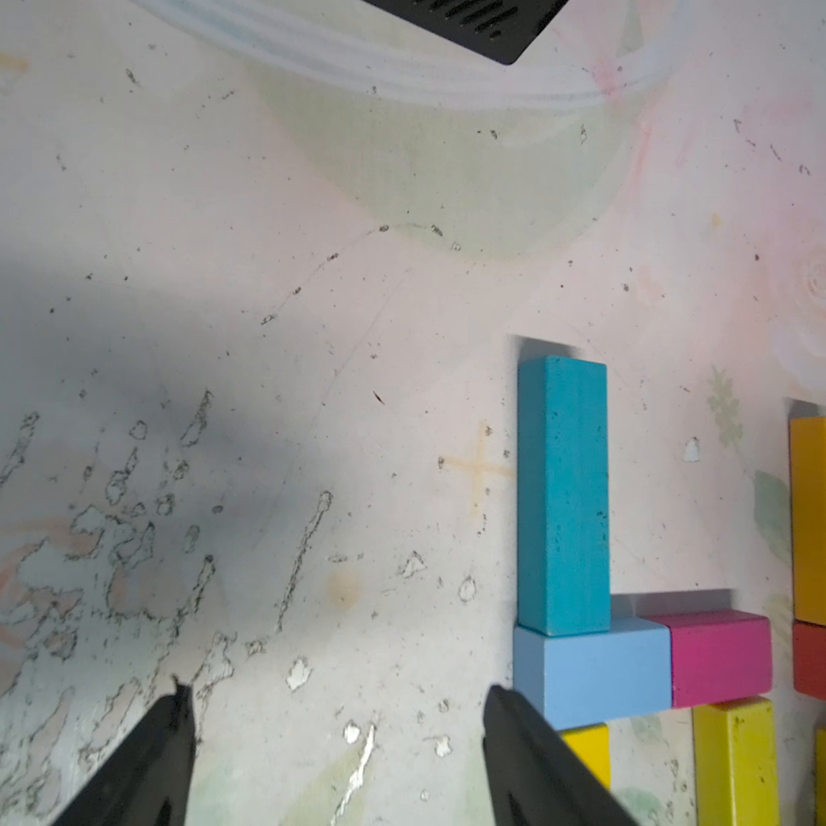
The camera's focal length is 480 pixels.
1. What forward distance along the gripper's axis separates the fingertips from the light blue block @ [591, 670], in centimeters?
~4.6 cm
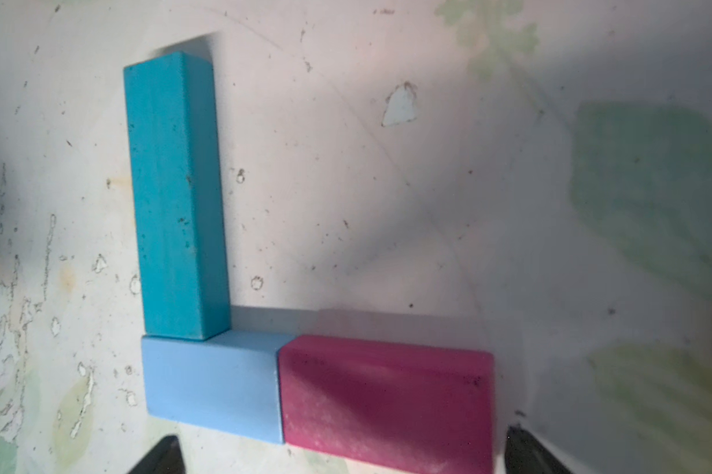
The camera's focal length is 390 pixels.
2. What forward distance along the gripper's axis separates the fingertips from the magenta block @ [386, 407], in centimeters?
~1.0 cm
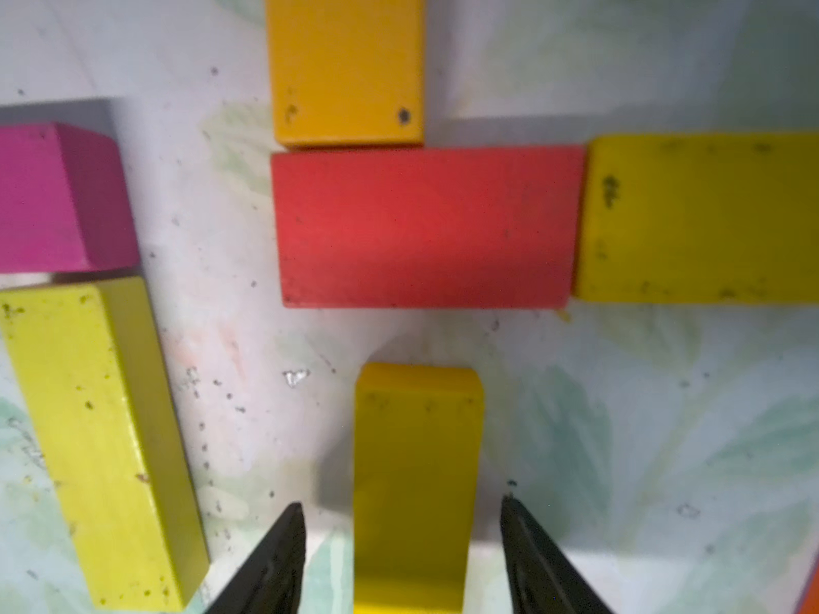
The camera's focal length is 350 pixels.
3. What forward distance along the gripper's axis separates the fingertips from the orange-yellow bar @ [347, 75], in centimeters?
~1.2 cm
